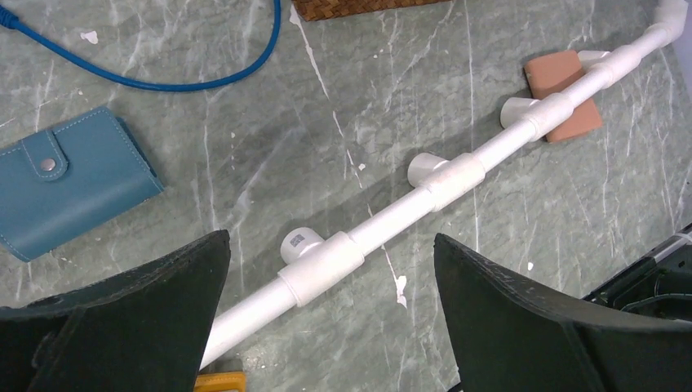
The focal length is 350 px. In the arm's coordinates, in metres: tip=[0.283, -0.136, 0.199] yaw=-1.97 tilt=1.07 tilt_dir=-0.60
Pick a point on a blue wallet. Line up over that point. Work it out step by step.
Blue wallet: at (65, 184)
Where the gripper would land: (269, 244)
Offset right in the picture: about -0.151 m
Offset up in the picture: about 0.039 m
Picture right, in the arm's axes = (cos(yaw), sin(yaw)) = (cos(-1.97), sin(-1.97)) = (-0.389, -0.921)
Picture up, in the arm's axes = (-sin(yaw), cos(yaw)) = (0.921, -0.389)
Move = offset right * picture right + offset up * picture up = -0.151 * (-0.389, -0.921) + 0.039 * (0.921, -0.389) = (0.095, 0.124) m
Goal = tip + move = (0.283, -0.136) + (0.095, 0.124) = (0.378, -0.012) m
Length of the move = sqrt(0.095^2 + 0.124^2) = 0.156 m
Lined up before the move (within 0.02 m)? 0.156 >= 0.02, so no
